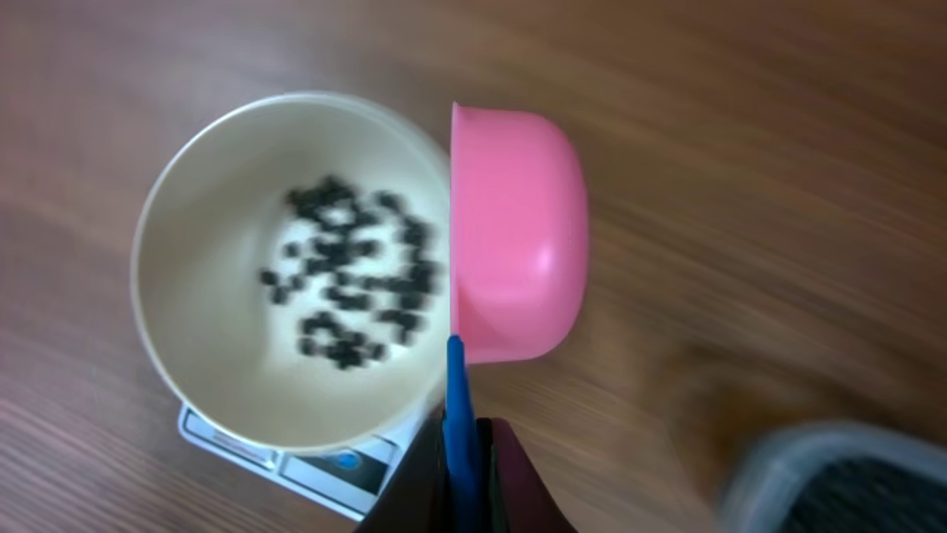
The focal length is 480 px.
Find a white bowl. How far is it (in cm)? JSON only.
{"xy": [290, 404], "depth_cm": 25.7}
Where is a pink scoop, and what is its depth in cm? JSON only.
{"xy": [518, 185], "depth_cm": 11.4}
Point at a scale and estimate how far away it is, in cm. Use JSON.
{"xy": [341, 478], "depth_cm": 30.7}
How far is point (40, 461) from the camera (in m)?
0.35
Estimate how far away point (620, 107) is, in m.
0.31
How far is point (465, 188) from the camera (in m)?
0.11
